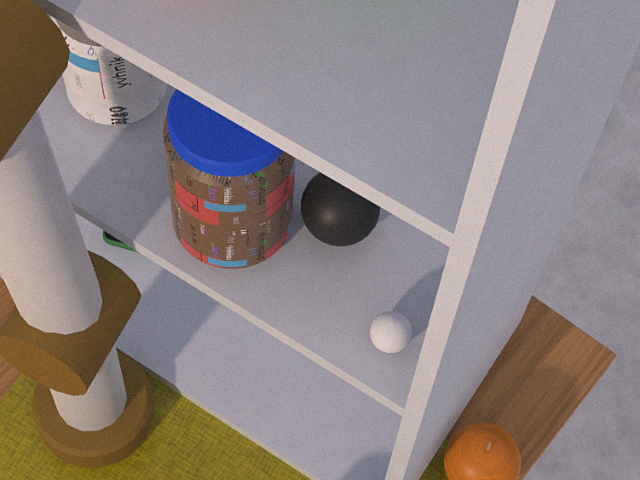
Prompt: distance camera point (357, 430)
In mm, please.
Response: 1077 millimetres

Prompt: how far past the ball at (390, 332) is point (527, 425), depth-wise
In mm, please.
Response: 268 millimetres

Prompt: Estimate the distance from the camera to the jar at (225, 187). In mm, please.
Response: 781 millimetres

